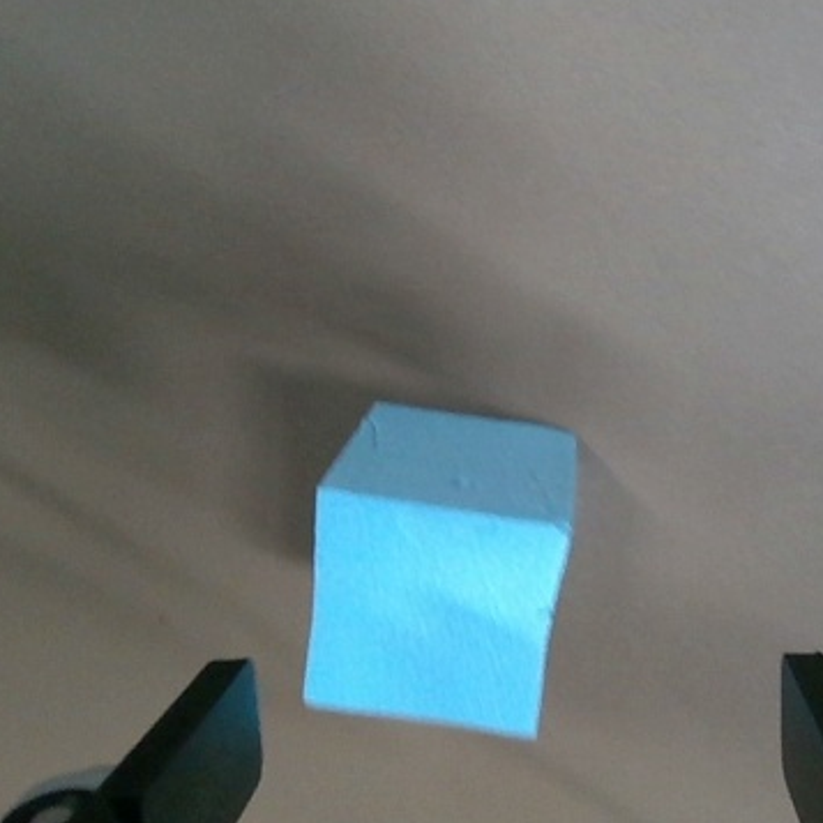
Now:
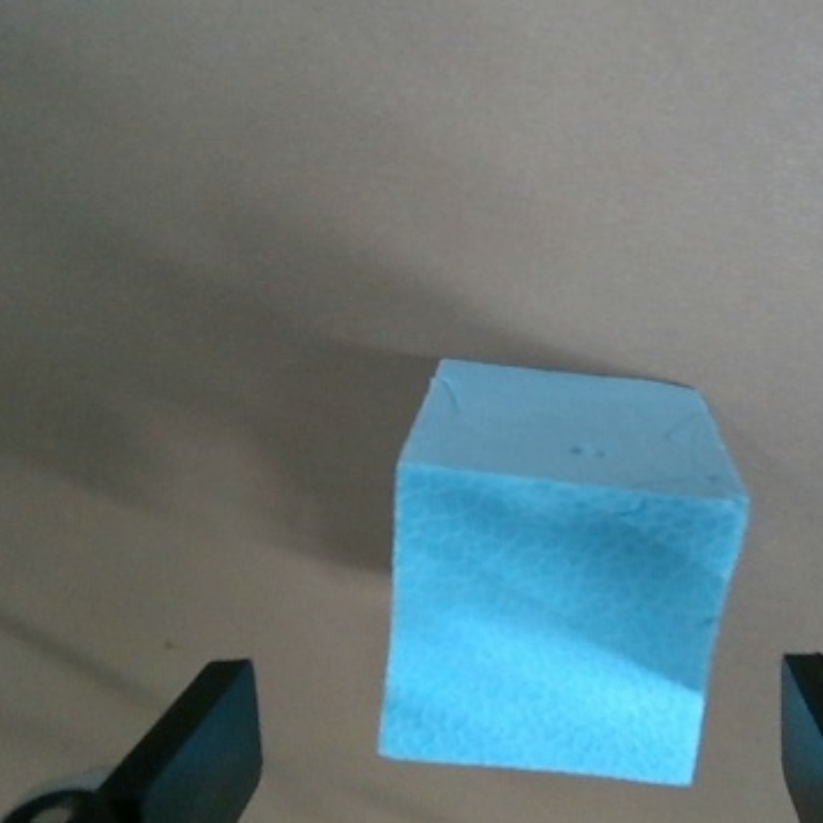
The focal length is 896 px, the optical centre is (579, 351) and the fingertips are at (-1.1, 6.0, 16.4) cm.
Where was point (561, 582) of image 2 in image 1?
[438, 581]
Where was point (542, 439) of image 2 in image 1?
[433, 472]
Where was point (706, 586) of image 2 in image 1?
[541, 588]
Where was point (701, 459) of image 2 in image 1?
[550, 493]
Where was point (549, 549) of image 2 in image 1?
[429, 558]
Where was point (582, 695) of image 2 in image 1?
[452, 663]
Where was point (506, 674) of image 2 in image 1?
[397, 647]
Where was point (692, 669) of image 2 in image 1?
[533, 648]
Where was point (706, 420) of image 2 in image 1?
[570, 461]
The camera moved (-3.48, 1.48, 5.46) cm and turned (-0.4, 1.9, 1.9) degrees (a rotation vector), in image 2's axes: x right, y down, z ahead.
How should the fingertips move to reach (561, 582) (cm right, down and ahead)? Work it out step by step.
Match in image 1: (438, 581)
Lens distortion: small
Corrected for the turn = (438, 581) rotated by (0.4, -1.9, -1.9) degrees = (415, 581)
Disparity in x = 415 - 561 = -146 px
Pixels from centre = 415 - 579 = -164 px
Depth = (focal length · move right - pixels from centre · move ahead) / disparity = (896 · (-3.48) - (-164) · 5.46) / (-146) = (-3118.08 - (-895.44)) / (-146) = -2222.64 / (-146) = 15.2 cm
Right of the camera = (x - centre x) · depth / focal length = (561 - 579) · 15.2 / 896 = -0.3 cm
Down from the camera = (y - centre y) · depth / focal length = (582 - 351) · 15.2 / 896 = 3.9 cm
From the fingertips = (right, down, depth) - fingertips = (-0.3, 3.9, 15.2) - (-1.1, 6.0, 16.4) = (0.8, -2.1, -1.2) cm
Would closing now pinch that exact spot? no
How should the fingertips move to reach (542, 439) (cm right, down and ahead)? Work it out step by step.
Match in image 1: (433, 472)
Lens distortion: small
Corrected for the turn = (433, 472) rotated by (0.4, -1.9, -1.9) degrees = (407, 472)
Disparity in x = 407 - 542 = -135 px
Pixels from centre = 407 - 579 = -172 px
Depth = (focal length · move right - pixels from centre · move ahead) / disparity = (896 · (-3.48) - (-172) · 5.46) / (-135) = (-3118.08 - (-939.12)) / (-135) = -2178.96 / (-135) = 16.1 cm
Right of the camera = (x - centre x) · depth / focal length = (542 - 579) · 16.1 / 896 = -0.7 cm
Down from the camera = (y - centre y) · depth / focal length = (439 - 351) · 16.1 / 896 = 1.6 cm
From the fingertips = (right, down, depth) - fingertips = (-0.7, 1.6, 16.1) - (-1.1, 6.0, 16.4) = (0.4, -4.4, -0.3) cm
Would closing now pinch that exact spot? no
